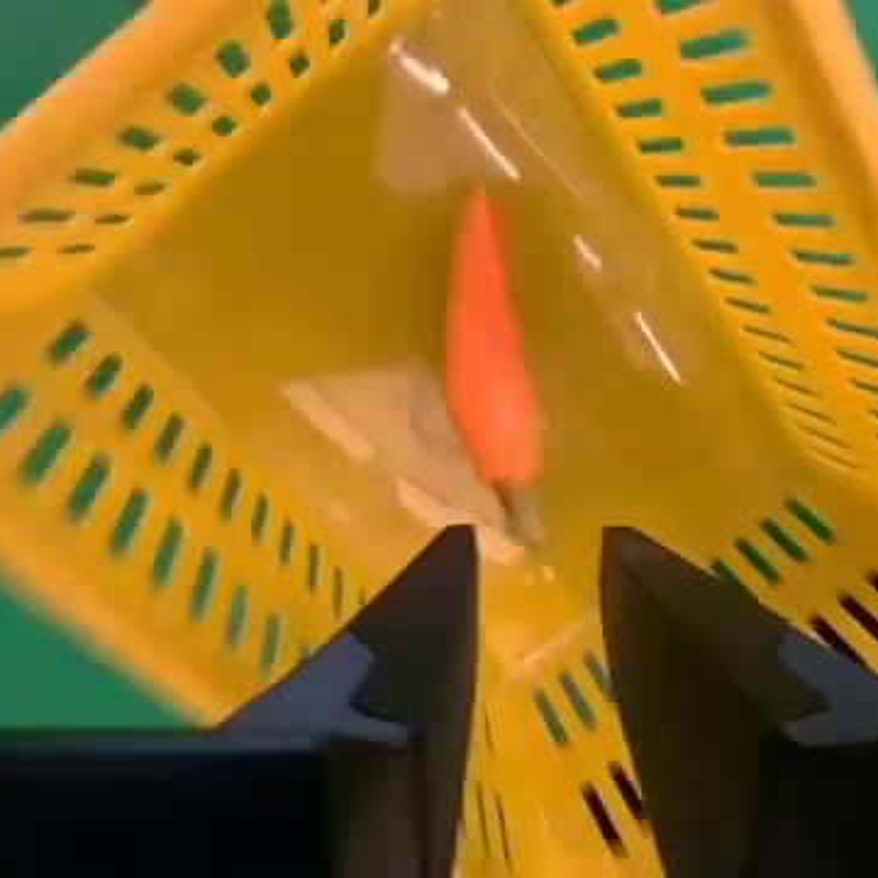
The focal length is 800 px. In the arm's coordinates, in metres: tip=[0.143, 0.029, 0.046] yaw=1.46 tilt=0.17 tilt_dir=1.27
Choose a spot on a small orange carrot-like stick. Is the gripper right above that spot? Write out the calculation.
Small orange carrot-like stick: pixel (493, 406)
Spot straight below the gripper: (499, 449)
Gap right in the picture: about 0.000 m
Gap up in the picture: about 0.008 m
Picture right, in the arm's axes = (cos(yaw), sin(yaw)) = (cos(1.46), sin(1.46)) = (0.111, 0.994)
Picture up, in the arm's axes = (-sin(yaw), cos(yaw)) = (-0.994, 0.111)
Move = gap right * picture right + gap up * picture up = 0.000 * (0.111, 0.994) + 0.008 * (-0.994, 0.111) = (-0.008, 0.001) m
New position = tip + move = (0.143, 0.029) + (-0.008, 0.001) = (0.135, 0.030) m
Length of the move = sqrt((-0.008)^2 + 0.001^2) = 0.008 m
Lined up (within 0.02 m)? 0.008 < 0.02, so yes
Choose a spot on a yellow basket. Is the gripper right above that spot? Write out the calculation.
Yellow basket: pixel (108, 362)
Spot straight below the gripper: (499, 449)
Gap right in the picture: about -0.066 m
Gap up in the picture: about 0.020 m
Picture right, in the arm's axes = (cos(yaw), sin(yaw)) = (cos(1.46), sin(1.46)) = (0.111, 0.994)
Picture up, in the arm's axes = (-sin(yaw), cos(yaw)) = (-0.994, 0.111)
Move = gap right * picture right + gap up * picture up = -0.066 * (0.111, 0.994) + 0.020 * (-0.994, 0.111) = (-0.027, -0.063) m
New position = tip + move = (0.143, 0.029) + (-0.027, -0.063) = (0.116, -0.034) m
Length of the move = sqrt((-0.027)^2 + (-0.063)^2) = 0.069 m
Lined up (within 0.02 m)? 0.069 >= 0.02, so no
